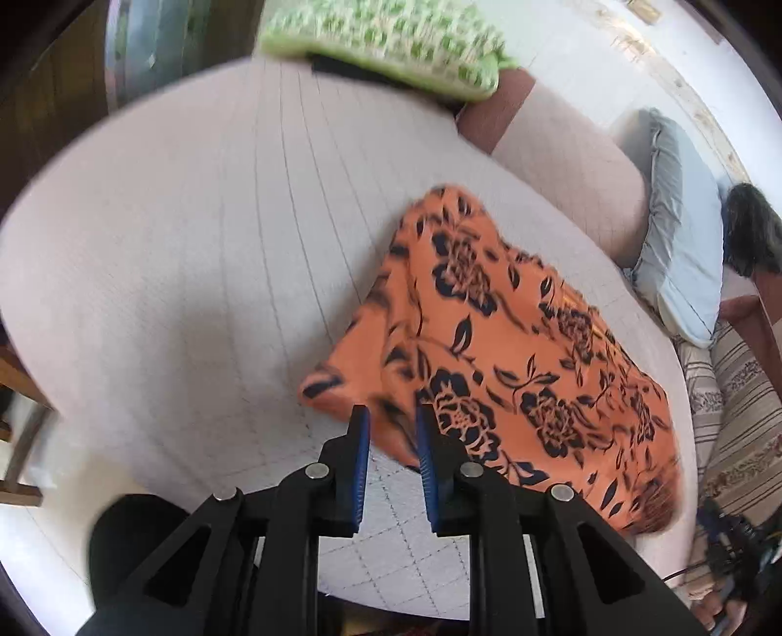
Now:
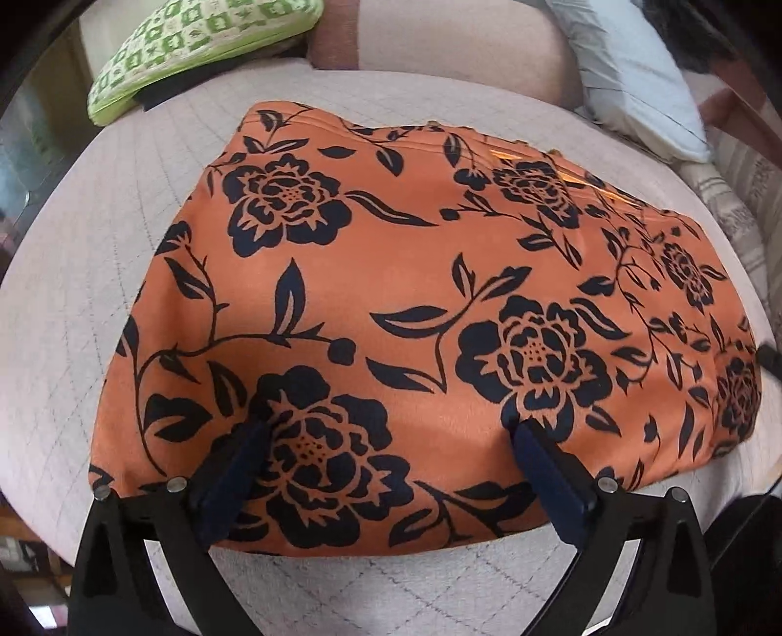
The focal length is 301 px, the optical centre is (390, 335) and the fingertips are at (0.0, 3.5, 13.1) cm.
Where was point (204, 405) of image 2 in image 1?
[412, 368]
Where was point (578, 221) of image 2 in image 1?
[591, 360]
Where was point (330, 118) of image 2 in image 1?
[491, 226]
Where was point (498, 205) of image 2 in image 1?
[555, 333]
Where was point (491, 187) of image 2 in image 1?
[554, 319]
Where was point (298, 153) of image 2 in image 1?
[473, 243]
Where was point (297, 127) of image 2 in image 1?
[476, 222]
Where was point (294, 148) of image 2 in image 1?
[472, 237]
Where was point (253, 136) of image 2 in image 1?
[449, 209]
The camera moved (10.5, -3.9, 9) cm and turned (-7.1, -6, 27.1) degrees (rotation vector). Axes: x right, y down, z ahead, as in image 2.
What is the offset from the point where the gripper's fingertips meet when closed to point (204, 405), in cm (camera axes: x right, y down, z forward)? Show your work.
Same point in image 1: (412, 368)
Lens distortion: too large to triangulate
Depth ~ 9.6 cm
Right of the camera ~ -7.0 cm
Down from the camera ~ 2.6 cm
Offset = (right, down, depth) - fingertips = (-7.0, 2.6, 9.6) - (0.0, 3.5, 13.1) = (-7.0, -0.9, -3.5) cm
Would closing now pinch that exact spot? no
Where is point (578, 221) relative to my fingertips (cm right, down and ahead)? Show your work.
Same point in image 1: (591, 360)
Lens distortion: too large to triangulate
Depth ~ 16.1 cm
Right of the camera ~ 12.6 cm
Down from the camera ~ -7.6 cm
Offset = (right, down, depth) - fingertips = (12.6, -7.6, 16.1) - (0.0, 3.5, 13.1) = (12.6, -11.1, 3.0) cm
Would closing now pinch that exact spot? no
